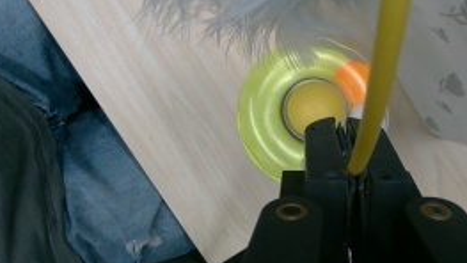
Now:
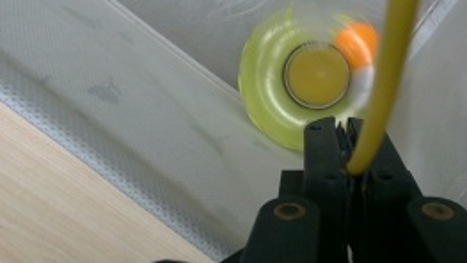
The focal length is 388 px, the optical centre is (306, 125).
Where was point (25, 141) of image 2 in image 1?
[230, 43]
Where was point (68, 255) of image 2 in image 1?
[218, 138]
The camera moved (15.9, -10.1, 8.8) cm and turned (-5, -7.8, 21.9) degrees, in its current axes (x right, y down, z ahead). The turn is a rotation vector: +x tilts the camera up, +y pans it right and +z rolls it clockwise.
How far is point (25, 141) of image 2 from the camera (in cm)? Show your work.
Match in image 1: (230, 43)
Lens distortion: small
With the camera's turn undone = (230, 43) rotated by (5, 7.8, -21.9) degrees = (250, 34)
Disparity in x = 250 − 25 = 225 px
Pixels from centre = 250 − 306 = -56 px
Depth = (focal length × move right − pixels from centre × move ahead) / disparity = (388 × 15.9 − (-56) × 8.8) / 225 = (6169.2 − (-492.8)) / 225 = 6662 / 225 = 29.6 cm
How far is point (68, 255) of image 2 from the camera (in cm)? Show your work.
Match in image 1: (218, 138)
Lens distortion: small
With the camera's turn undone = (218, 138) rotated by (5, 7.8, -21.9) degrees = (276, 126)
Disparity in x = 276 − 68 = 208 px
Pixels from centre = 276 − 306 = -30 px
Depth = (focal length × move right − pixels from centre × move ahead) / disparity = (388 × 15.9 − (-30) × 8.8) / 208 = (6169.2 − (-264)) / 208 = 6433.2 / 208 = 30.9 cm
